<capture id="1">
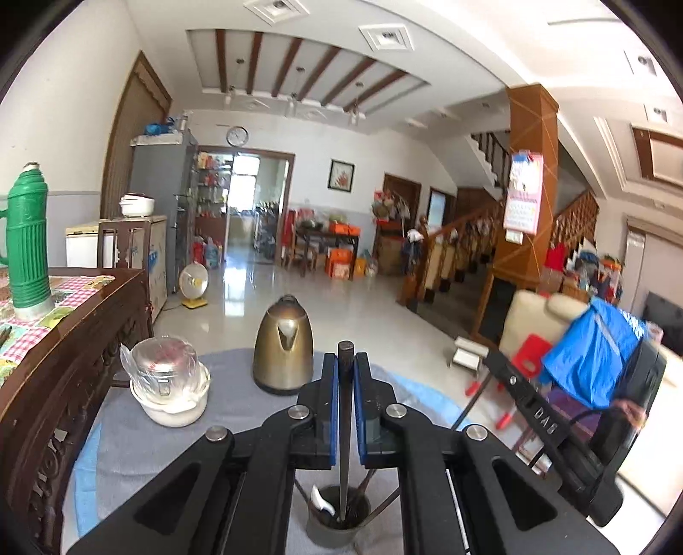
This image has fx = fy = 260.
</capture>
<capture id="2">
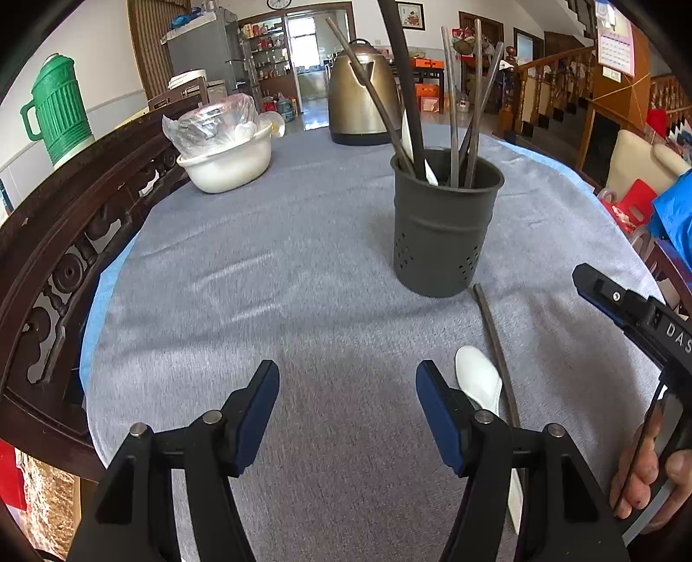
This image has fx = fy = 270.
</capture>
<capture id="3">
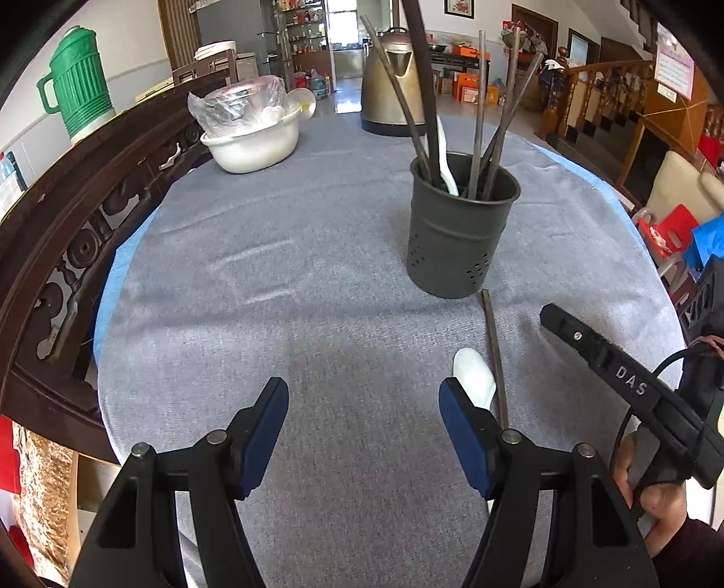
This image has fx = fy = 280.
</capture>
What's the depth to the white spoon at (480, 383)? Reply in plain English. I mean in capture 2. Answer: Its depth is about 0.16 metres.
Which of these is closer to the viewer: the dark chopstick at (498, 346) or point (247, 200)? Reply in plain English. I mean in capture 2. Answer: That's the dark chopstick at (498, 346).
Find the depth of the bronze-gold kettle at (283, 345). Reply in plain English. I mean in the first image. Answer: Looks like 0.57 metres.
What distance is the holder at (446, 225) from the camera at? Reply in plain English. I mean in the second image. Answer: About 0.16 metres.
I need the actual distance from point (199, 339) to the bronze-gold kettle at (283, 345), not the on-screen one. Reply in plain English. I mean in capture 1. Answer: approx 1.62 metres
